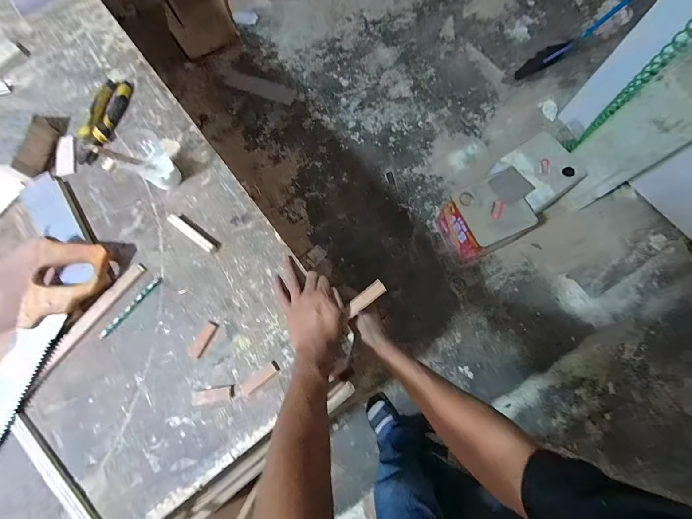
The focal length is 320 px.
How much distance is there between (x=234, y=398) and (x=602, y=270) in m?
1.519

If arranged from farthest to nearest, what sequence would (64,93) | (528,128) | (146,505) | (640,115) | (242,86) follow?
(242,86) > (528,128) > (640,115) > (64,93) > (146,505)

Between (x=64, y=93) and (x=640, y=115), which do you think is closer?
(x=64, y=93)

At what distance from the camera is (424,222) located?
139.1cm

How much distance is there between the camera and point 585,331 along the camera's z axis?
124.9cm

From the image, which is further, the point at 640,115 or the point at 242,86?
the point at 242,86

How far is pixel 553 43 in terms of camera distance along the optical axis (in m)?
1.655

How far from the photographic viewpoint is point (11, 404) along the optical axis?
0.465 m

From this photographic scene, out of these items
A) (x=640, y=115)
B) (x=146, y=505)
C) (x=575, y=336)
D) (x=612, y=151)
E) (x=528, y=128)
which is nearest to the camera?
(x=146, y=505)

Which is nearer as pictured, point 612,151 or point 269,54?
point 612,151

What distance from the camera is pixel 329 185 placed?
1450 millimetres

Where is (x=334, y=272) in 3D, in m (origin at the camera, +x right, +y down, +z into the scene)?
(-0.050, 0.054, 1.344)

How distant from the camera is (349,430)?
1.184m

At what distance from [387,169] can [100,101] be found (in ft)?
3.608

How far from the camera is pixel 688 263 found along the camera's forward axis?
1.242 m

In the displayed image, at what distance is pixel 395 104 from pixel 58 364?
158.4cm

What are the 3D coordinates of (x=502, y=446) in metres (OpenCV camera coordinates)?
(0.181, 0.217, 0.366)

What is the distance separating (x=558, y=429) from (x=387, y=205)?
107.6cm

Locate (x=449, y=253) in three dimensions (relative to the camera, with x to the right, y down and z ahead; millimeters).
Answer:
(443, -28, 1350)

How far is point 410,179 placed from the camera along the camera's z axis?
1450 mm

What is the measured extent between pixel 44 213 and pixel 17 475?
0.402 metres

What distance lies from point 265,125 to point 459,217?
1.042 m

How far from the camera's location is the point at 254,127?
1559mm
